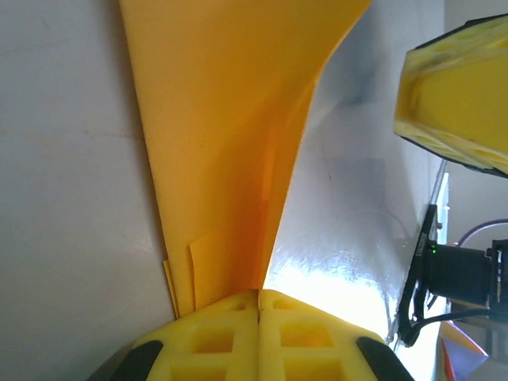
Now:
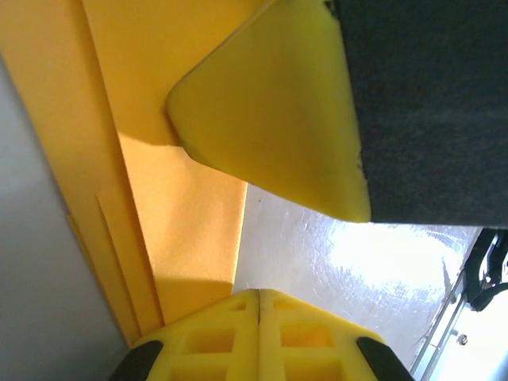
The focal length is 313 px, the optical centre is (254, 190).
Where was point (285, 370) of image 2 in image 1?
on the gripper
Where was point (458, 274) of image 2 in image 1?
[395, 315]
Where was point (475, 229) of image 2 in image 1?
[403, 277]
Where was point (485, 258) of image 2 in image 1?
[411, 300]
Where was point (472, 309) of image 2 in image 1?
[405, 345]
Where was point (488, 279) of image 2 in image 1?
[415, 318]
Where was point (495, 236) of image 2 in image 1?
[417, 281]
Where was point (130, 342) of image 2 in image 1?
on the gripper
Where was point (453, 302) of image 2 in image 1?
[392, 340]
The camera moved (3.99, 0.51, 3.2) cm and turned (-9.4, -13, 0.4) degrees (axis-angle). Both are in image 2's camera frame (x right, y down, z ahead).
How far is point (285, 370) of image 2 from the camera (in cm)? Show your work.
Match in image 1: it moves with the camera, so can't triangulate
Estimated depth ≈ 5.5 cm
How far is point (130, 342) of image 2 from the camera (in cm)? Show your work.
Match in image 1: it moves with the camera, so can't triangulate
Estimated depth ≈ 7.0 cm
